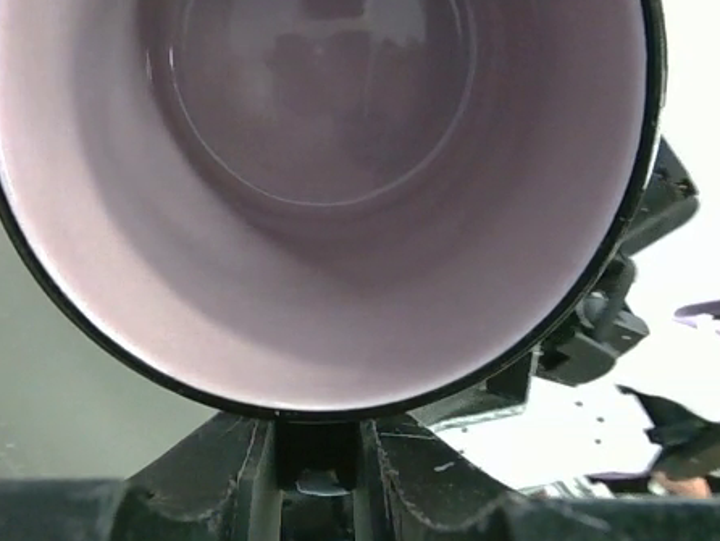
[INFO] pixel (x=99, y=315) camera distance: 8.5 cm
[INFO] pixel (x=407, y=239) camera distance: 11.8 cm
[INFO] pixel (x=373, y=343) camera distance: 9.9 cm
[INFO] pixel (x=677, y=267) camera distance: 73.9 cm
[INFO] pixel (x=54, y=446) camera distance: 42.8 cm
